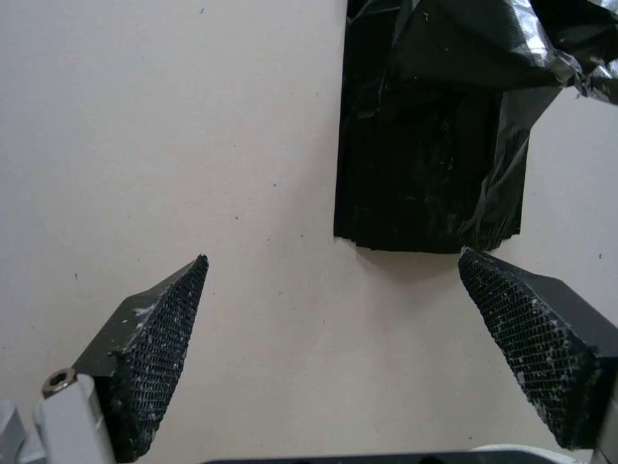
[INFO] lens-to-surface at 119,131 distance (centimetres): 49.0
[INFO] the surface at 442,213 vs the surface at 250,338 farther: surface at 250,338
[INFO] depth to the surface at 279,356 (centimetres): 55.2
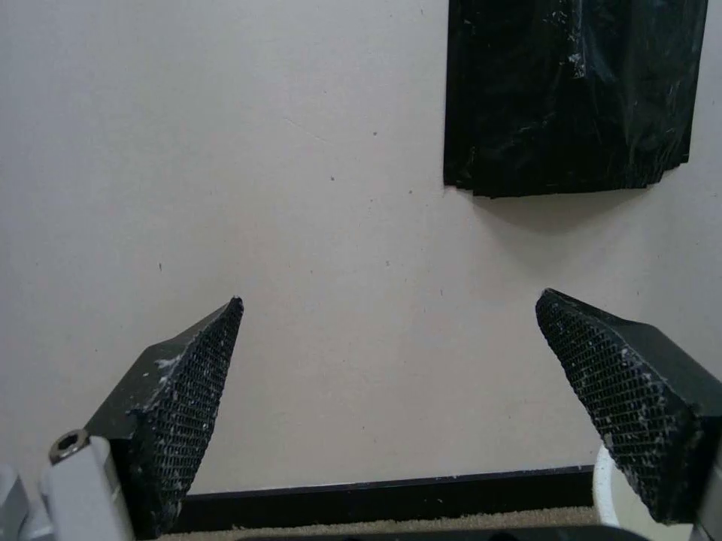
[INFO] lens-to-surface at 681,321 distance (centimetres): 54.0
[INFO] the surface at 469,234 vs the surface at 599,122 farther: surface at 469,234
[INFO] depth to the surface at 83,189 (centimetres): 52.6
